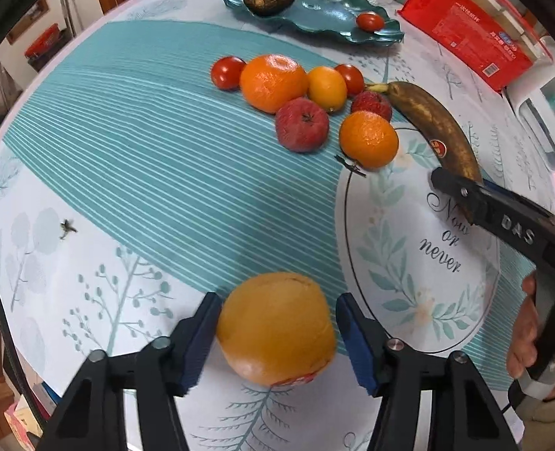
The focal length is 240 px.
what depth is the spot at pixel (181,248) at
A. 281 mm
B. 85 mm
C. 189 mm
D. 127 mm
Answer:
D
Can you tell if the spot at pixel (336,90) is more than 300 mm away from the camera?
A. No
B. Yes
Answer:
A
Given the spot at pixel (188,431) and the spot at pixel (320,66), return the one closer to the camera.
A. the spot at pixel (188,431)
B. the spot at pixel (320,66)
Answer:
A
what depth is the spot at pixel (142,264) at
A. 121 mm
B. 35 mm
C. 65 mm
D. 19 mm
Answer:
A
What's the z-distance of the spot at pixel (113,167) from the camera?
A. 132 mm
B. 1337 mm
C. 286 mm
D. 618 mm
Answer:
A
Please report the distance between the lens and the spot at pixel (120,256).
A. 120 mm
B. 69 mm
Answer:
A
